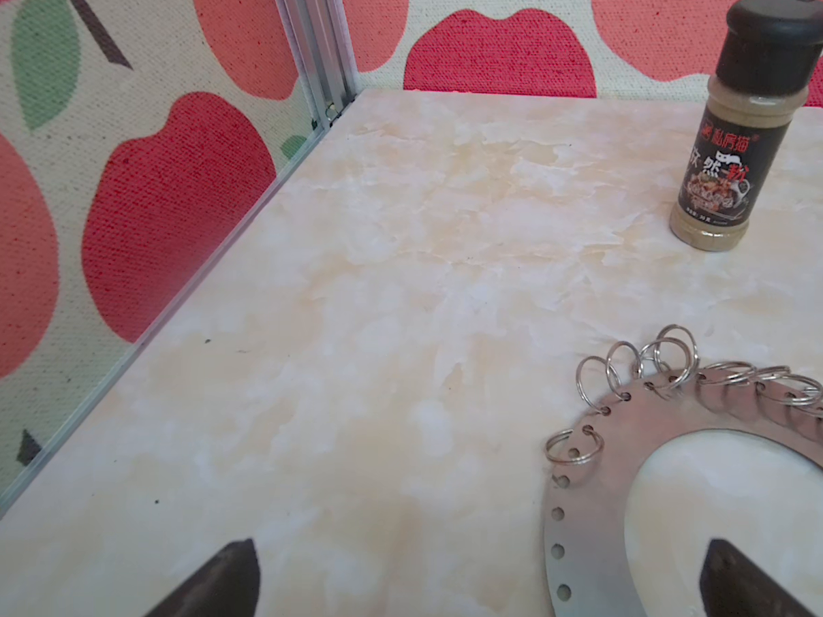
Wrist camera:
gripper to the spice bottle @ (733, 133) move?? left right up down fwd back
Answer: Right 12.0cm / up 5.7cm / forward 15.7cm
